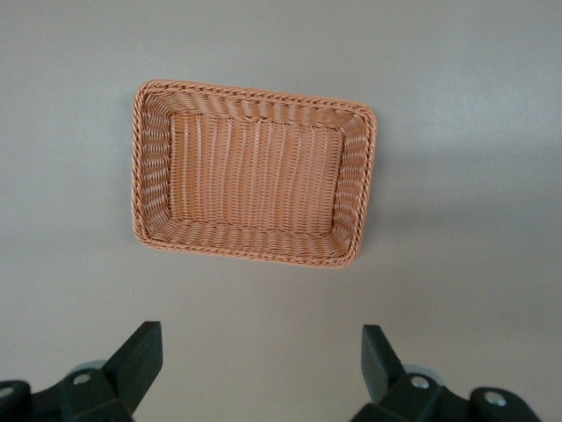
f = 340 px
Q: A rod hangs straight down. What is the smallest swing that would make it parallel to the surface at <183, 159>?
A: 89 deg
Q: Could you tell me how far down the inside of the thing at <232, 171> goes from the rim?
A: 5.8 centimetres
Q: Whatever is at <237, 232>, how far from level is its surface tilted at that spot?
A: 62 deg
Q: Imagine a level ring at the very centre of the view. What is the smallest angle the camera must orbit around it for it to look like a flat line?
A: 79 deg
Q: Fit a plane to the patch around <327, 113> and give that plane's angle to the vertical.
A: 24 deg
